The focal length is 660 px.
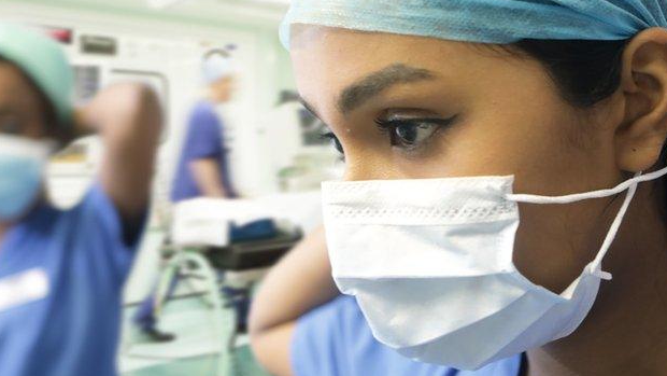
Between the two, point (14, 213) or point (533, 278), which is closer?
point (533, 278)

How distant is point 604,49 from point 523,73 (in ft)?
0.26

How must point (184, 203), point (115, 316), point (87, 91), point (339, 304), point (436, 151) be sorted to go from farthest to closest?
point (87, 91) → point (184, 203) → point (115, 316) → point (339, 304) → point (436, 151)

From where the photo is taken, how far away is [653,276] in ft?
2.09

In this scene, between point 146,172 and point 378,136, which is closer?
point 378,136

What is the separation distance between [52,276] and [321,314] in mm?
493

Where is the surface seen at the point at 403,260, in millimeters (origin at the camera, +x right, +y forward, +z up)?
(65, 605, -66)

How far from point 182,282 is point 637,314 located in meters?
3.11

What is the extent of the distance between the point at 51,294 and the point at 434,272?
0.78 metres

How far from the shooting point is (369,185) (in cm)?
61

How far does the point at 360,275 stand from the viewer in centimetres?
62

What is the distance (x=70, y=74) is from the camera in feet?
4.18

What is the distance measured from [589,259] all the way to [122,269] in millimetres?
869

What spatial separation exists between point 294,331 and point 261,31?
655cm

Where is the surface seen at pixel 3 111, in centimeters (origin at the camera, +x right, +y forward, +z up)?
(-58, 120, 14)

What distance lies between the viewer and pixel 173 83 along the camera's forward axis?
231 inches

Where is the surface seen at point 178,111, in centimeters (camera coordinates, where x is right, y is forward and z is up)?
(-132, 573, 65)

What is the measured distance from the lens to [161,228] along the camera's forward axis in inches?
177

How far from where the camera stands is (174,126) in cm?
564

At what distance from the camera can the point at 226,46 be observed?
6.51 m

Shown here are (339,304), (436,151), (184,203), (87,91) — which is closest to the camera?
(436,151)

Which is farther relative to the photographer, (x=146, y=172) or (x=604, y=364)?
(x=146, y=172)

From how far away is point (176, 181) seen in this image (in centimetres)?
354
